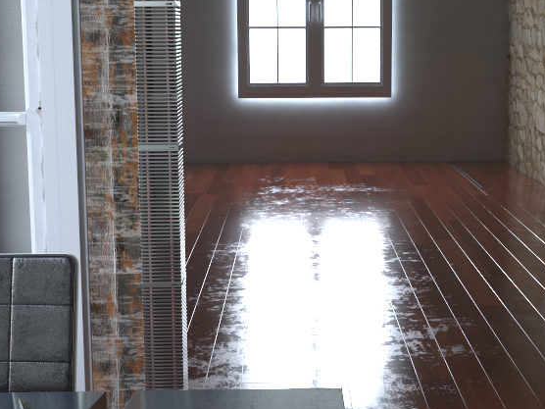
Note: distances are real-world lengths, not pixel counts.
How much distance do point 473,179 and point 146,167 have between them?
6014 millimetres

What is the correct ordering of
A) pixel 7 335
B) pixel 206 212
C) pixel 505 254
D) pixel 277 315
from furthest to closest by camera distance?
pixel 206 212
pixel 505 254
pixel 277 315
pixel 7 335

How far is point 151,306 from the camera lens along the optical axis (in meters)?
2.54

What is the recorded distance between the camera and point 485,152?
9.05 m

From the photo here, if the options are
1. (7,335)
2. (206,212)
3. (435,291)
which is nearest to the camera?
(7,335)

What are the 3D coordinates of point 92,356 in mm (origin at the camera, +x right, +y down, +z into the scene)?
(-525, 442, 2629)

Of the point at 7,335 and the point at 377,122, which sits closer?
the point at 7,335

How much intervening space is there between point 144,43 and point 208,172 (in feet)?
20.3

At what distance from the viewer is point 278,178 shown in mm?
8184

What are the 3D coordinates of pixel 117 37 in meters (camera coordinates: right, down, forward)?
(-0.43, -0.47, 2.42)

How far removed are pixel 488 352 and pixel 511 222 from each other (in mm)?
2617

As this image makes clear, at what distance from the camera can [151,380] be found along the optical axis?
2.59m

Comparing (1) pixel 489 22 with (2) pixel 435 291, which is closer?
(2) pixel 435 291

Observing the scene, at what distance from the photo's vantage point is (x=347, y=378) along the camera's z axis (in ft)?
11.8

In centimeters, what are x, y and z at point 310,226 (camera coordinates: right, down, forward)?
(27, 15, 624)

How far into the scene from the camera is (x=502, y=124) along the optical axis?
29.5 feet

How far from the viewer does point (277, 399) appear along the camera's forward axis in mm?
1834

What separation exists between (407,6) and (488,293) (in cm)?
483

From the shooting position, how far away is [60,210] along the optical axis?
8.27 ft

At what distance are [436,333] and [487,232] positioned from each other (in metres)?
2.06

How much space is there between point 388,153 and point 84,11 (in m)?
6.90

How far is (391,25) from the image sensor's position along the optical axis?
342 inches
